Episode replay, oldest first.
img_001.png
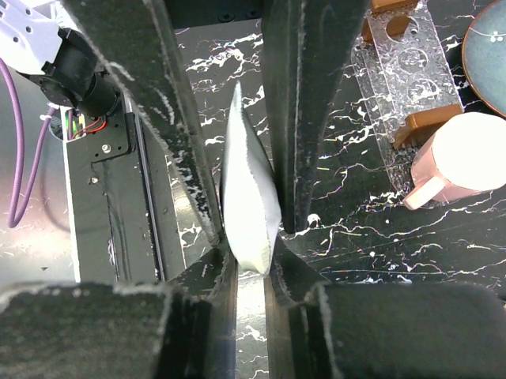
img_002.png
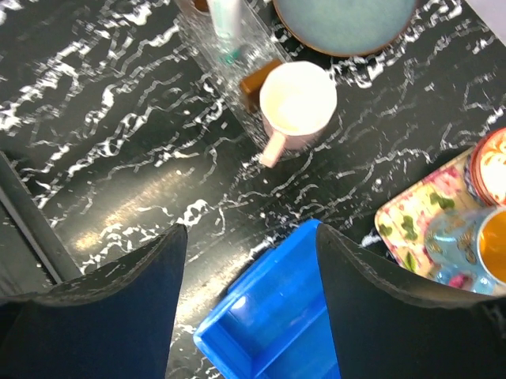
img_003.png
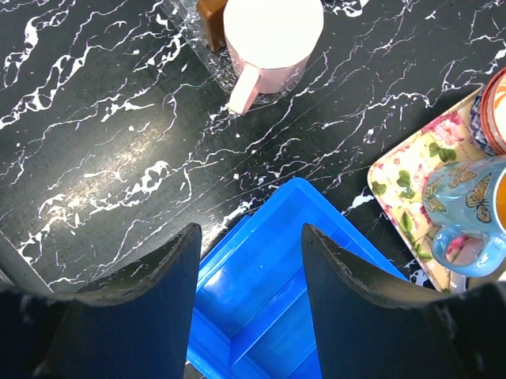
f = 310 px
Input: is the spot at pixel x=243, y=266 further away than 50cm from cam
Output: no
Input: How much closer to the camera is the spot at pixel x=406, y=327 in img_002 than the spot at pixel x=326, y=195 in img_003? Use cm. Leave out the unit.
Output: 31.4
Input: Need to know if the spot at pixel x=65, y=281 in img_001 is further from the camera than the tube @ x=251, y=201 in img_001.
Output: yes
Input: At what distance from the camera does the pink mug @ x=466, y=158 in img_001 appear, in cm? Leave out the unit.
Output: 30.8
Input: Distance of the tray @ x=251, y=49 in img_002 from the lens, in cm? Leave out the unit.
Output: 41.8
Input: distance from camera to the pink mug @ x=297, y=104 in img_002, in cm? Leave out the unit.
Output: 33.7
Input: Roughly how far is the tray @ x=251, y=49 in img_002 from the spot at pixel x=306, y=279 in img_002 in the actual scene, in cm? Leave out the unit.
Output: 32.4
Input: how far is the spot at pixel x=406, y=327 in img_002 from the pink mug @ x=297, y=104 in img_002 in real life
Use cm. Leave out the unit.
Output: 30.1
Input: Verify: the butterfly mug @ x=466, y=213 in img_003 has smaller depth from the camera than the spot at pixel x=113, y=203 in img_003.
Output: yes
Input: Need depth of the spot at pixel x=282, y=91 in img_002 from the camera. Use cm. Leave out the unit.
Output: 33.9
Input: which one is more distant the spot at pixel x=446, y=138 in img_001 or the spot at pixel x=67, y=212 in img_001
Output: spot at pixel x=67, y=212 in img_001
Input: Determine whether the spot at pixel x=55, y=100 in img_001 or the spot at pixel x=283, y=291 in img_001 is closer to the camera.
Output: spot at pixel x=283, y=291 in img_001
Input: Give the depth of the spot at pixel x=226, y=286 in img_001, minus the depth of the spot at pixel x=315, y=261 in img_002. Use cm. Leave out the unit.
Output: -35.2
